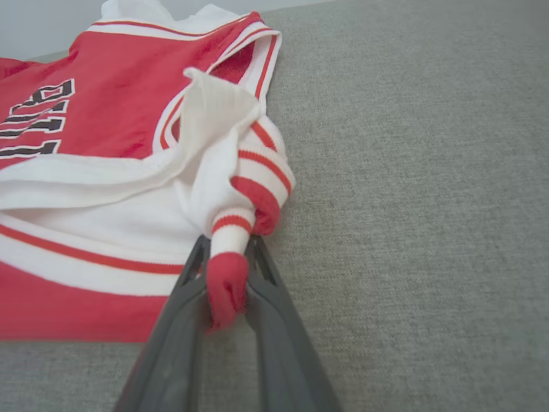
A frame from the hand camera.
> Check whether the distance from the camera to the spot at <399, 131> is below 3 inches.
no
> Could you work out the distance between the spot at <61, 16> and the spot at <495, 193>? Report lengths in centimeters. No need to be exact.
approx. 62 centimeters
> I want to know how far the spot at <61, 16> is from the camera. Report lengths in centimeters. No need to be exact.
approx. 46 centimeters
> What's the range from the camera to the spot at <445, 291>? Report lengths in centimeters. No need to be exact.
approx. 11 centimeters
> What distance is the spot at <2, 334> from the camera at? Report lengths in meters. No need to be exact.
approx. 0.10 meters
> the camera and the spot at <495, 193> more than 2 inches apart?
yes
